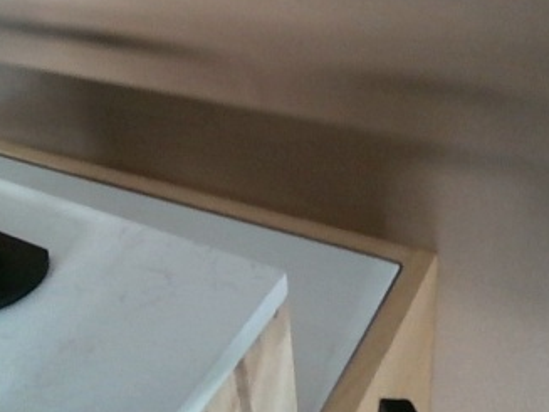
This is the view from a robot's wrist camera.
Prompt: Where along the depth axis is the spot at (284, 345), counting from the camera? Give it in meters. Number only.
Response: 0.187

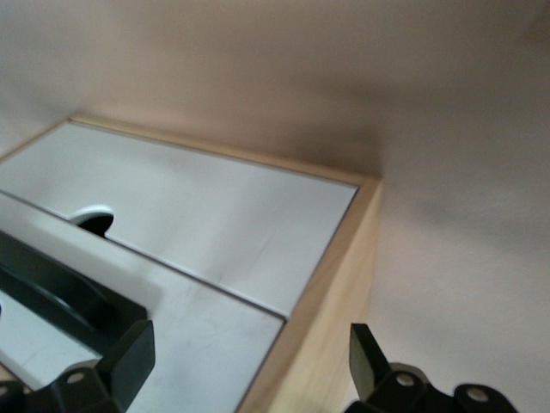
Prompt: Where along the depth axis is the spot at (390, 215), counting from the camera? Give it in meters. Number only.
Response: 0.236

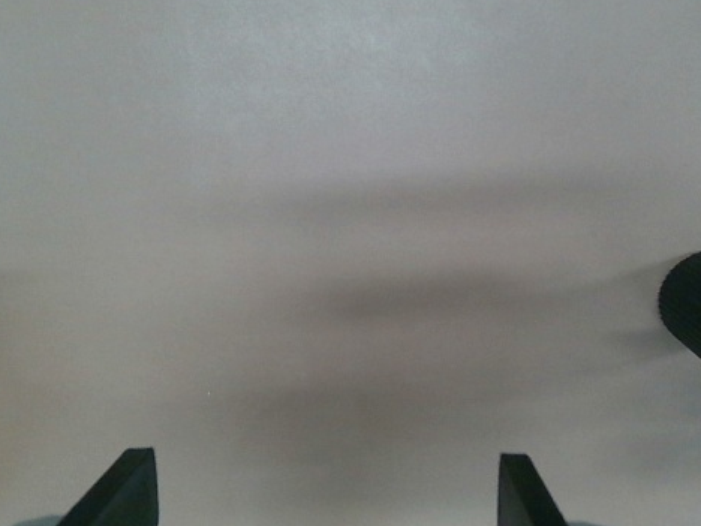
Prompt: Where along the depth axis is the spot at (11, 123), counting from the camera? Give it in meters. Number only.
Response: 0.512

